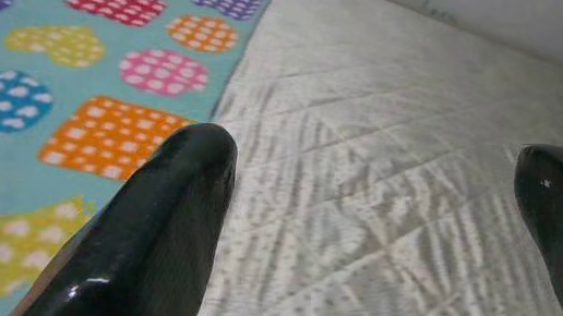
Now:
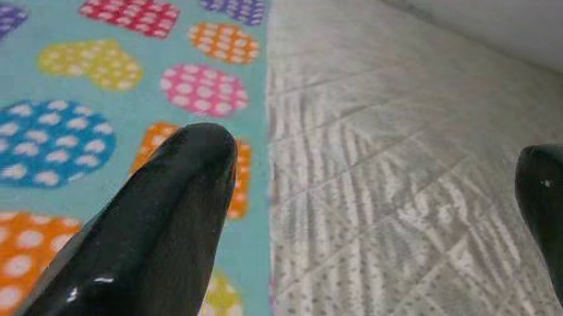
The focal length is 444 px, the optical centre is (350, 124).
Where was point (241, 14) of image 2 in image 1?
[233, 10]
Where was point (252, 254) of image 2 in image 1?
hidden
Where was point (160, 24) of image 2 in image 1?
[142, 15]
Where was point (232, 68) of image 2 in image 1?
[202, 55]
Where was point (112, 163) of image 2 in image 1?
[37, 127]
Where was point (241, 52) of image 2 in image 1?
[218, 43]
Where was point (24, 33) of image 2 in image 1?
[4, 16]
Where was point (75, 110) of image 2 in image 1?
[21, 80]
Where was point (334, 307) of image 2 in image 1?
[226, 282]
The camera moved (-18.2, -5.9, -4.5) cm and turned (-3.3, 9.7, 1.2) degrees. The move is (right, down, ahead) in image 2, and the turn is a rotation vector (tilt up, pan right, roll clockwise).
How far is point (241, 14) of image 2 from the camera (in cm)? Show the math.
Match in image 1: (233, 10)
Lens distortion: small
Corrected for the turn = (233, 10) rotated by (3.3, -9.7, -1.2) degrees = (142, -22)
Disparity in x = 142 - 241 = -99 px
Pixels from centre = 142 - 350 = -208 px
Depth = (focal length × move right - pixels from centre × move ahead) / disparity = (444 × (-18.2) - (-208) × (-4.5)) / (-99) = (-8080.8 - 936) / (-99) = -9016.8 / (-99) = 91.1 cm
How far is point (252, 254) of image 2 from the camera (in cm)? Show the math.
Match in image 1: hidden, so can't triangulate
Depth ≈ 47.7 cm
